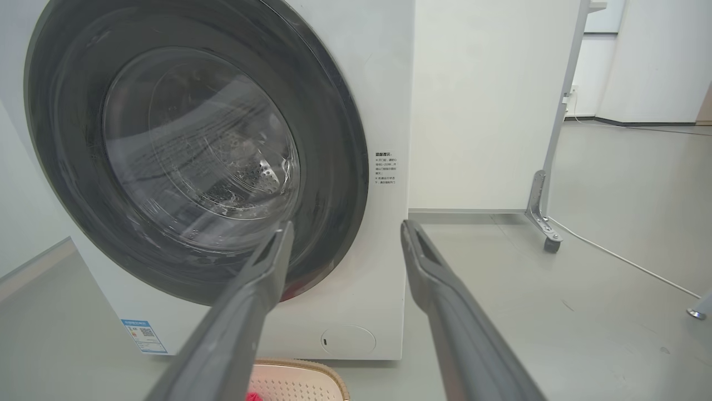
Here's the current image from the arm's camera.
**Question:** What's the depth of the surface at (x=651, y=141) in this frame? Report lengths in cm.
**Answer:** Approximately 201.2 cm

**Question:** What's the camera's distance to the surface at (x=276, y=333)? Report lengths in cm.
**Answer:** Approximately 55.7 cm

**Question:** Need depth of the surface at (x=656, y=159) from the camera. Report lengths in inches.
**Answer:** Approximately 65.2 in

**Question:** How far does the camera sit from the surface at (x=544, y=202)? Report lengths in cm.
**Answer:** Approximately 101.1 cm

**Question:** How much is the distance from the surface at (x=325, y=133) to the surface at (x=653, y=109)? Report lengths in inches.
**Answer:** Approximately 125.1 in

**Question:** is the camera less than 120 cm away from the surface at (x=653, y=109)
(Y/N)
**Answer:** N

